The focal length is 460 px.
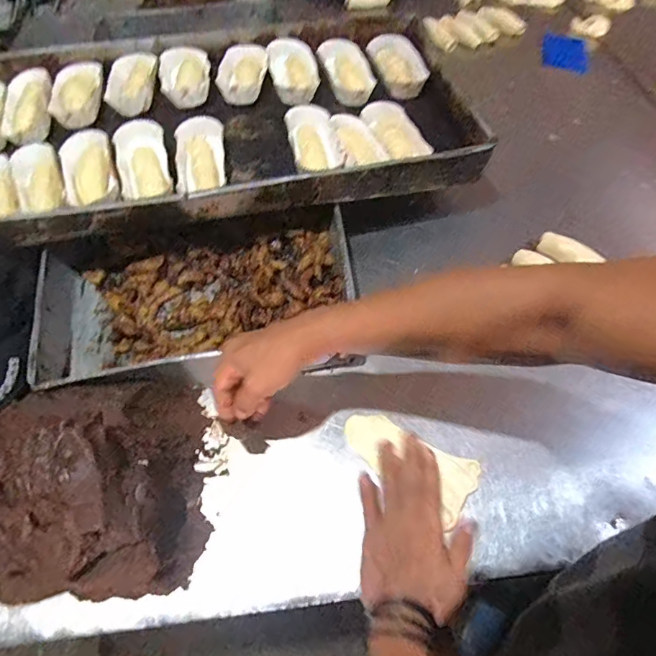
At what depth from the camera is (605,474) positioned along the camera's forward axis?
1.592ft

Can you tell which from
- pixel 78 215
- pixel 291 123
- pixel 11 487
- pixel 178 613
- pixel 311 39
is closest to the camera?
pixel 11 487

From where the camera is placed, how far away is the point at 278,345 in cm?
40.0

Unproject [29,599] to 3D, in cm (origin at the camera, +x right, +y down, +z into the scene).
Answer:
(-27.2, 24.7, 41.4)

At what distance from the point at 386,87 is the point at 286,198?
332 mm

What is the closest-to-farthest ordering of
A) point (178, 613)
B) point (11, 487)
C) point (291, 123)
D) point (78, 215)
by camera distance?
1. point (11, 487)
2. point (178, 613)
3. point (78, 215)
4. point (291, 123)

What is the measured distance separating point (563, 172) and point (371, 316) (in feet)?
2.060

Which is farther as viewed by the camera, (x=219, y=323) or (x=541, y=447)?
(x=219, y=323)

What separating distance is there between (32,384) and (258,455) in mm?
248

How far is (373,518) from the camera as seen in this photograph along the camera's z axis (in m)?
0.430

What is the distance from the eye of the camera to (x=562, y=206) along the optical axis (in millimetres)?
846

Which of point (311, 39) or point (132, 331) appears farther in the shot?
point (311, 39)

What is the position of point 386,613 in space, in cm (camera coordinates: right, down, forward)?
(4.9, 24.0, 38.3)

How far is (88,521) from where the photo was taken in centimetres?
36.8

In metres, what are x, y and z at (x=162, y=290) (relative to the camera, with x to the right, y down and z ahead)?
(-0.217, -0.050, 0.599)

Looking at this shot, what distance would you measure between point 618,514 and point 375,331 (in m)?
0.334

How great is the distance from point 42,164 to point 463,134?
0.606 m

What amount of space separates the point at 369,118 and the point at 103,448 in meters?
0.555

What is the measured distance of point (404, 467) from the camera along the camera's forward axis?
43.9cm

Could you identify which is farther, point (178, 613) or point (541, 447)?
point (541, 447)

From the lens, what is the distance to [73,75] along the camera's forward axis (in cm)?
72.3

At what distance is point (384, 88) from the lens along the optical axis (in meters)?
0.760

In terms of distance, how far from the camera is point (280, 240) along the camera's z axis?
0.642 metres
